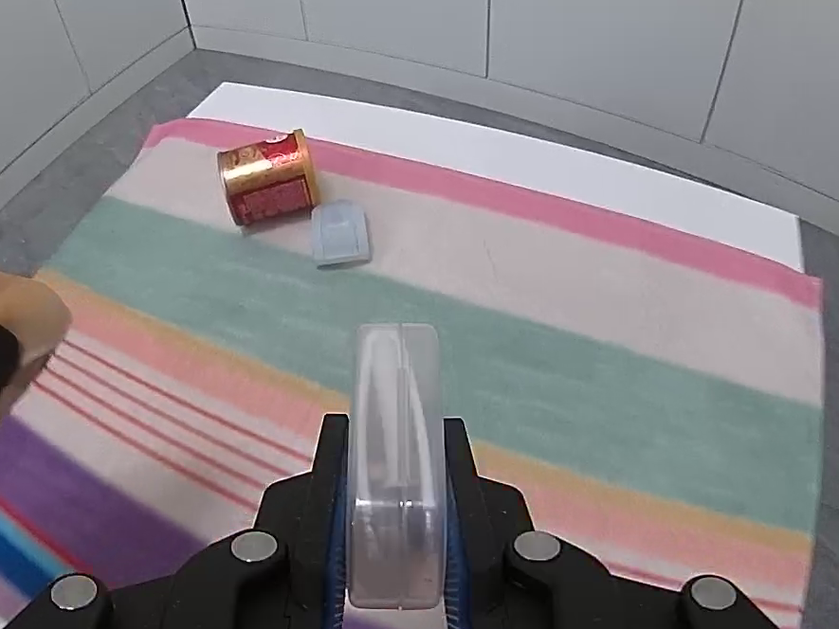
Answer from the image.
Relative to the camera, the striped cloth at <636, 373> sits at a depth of 0.312 metres.
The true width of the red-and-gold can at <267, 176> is 0.060 metres.
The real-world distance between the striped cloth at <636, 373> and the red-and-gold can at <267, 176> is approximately 0.259 metres.
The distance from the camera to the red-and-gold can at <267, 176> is 0.371 metres.
